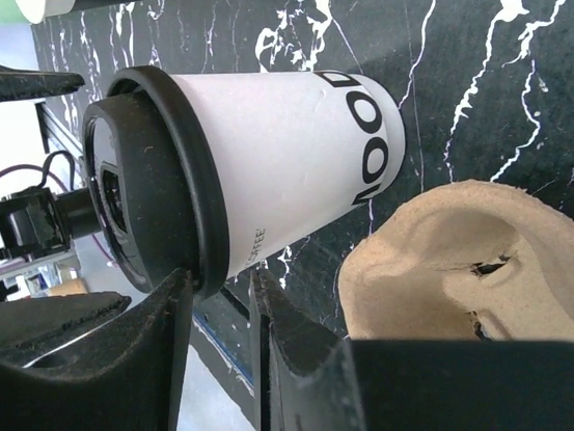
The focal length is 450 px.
Q1. Please report the distance between the lens and the surface at [354, 297]. Report lengths in cm.
A1. Estimated at 19.2 centimeters.

Q2. camera distance: the surface at [303, 60] less than the surface at [479, 114]? Write 1 for yes and 0 for no.
A2. 0

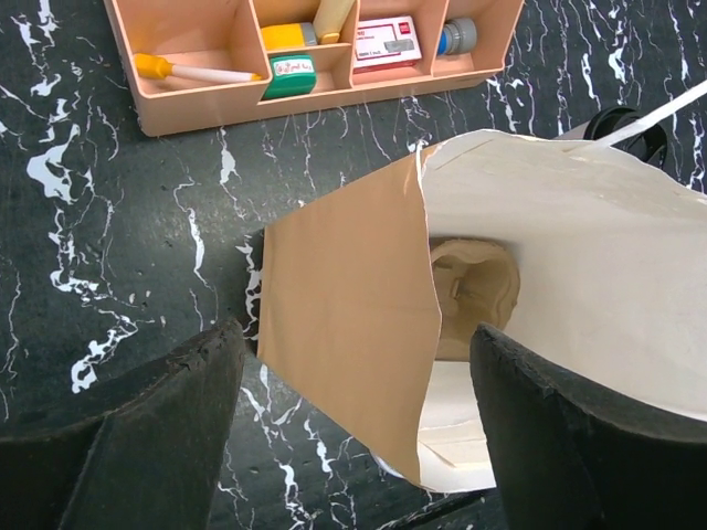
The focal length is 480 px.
Q3. Please report the distance between the lens and the surface at [177, 201]. Report lengths in cm.
A3. Estimated at 37.9 centimeters.

Q4. camera distance: the surface at [548, 83] less than the surface at [608, 360]? Write 1 for yes and 0 for no.
A4. 0

